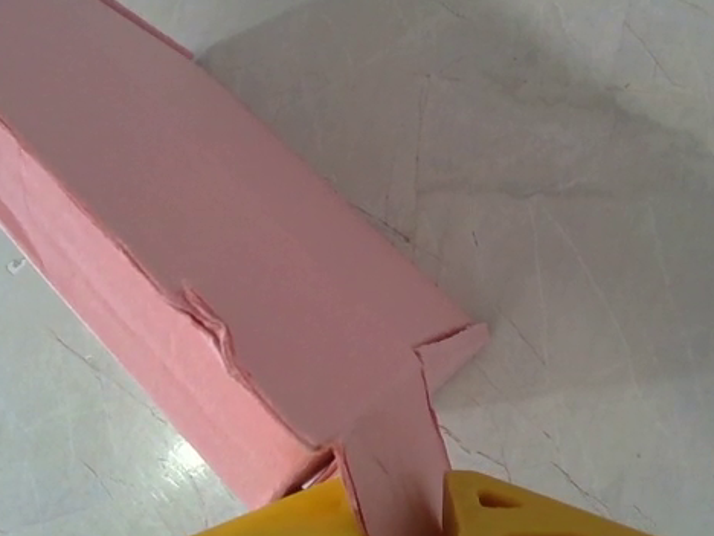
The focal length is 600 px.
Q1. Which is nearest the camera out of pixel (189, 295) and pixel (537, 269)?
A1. pixel (189, 295)

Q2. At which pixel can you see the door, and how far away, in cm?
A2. not in the image

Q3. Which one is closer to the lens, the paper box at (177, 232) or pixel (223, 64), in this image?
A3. the paper box at (177, 232)

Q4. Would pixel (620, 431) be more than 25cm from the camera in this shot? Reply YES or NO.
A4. NO

